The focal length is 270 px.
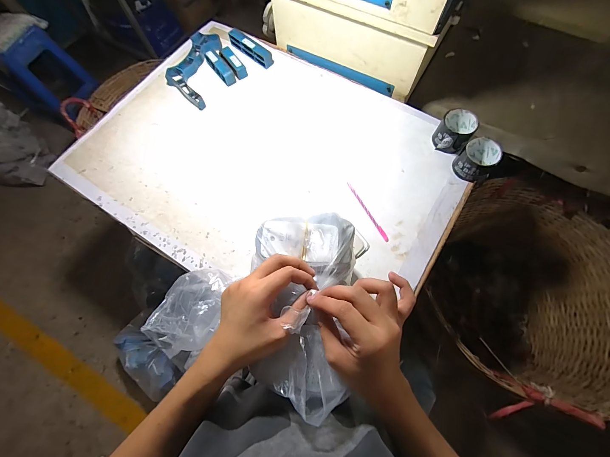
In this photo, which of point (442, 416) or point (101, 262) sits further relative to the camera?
point (101, 262)

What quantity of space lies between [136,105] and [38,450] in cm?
170.9

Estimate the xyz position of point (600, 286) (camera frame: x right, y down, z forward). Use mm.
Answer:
(1149, 224, 1041)

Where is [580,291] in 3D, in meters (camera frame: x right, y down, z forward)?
(1.148, 0.263, 1.115)

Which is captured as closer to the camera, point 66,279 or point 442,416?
point 442,416

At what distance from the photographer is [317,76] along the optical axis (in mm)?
848

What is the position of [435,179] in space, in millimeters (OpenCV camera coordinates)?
(343, -130, 701)

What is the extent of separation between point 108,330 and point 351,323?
168.9 centimetres

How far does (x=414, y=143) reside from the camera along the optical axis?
2.437 ft

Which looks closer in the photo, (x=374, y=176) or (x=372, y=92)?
(x=374, y=176)

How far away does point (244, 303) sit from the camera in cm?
29.5

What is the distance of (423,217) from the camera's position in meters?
0.664

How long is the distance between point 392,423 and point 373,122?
2.405 feet

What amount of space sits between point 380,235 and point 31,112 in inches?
91.48

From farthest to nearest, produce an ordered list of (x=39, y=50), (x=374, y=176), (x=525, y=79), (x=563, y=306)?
(x=39, y=50), (x=563, y=306), (x=525, y=79), (x=374, y=176)

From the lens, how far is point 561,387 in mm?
950

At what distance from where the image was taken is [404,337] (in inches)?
39.98

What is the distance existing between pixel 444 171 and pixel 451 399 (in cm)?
105.8

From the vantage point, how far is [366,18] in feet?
2.209

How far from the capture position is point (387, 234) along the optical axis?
2.138 ft

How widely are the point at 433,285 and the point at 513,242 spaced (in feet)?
1.522

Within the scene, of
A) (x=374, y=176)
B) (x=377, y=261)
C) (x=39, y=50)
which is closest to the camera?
(x=377, y=261)

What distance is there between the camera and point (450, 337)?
2.718 feet
